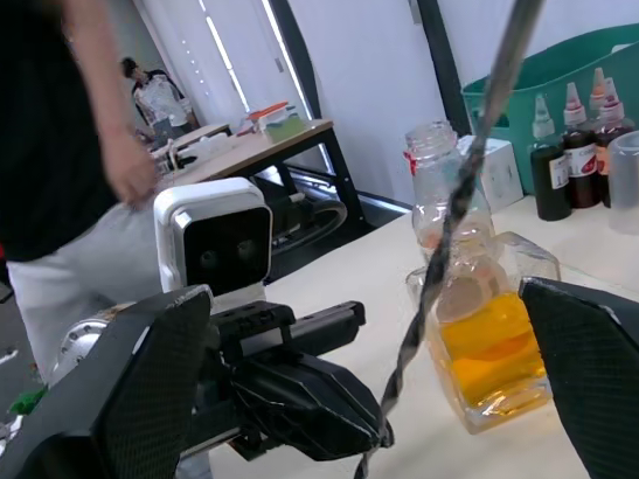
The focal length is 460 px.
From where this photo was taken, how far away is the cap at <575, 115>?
Approx. 50.7 cm.
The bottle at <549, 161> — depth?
Approx. 51.2 cm.
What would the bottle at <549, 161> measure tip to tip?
Approx. 13.8 cm.
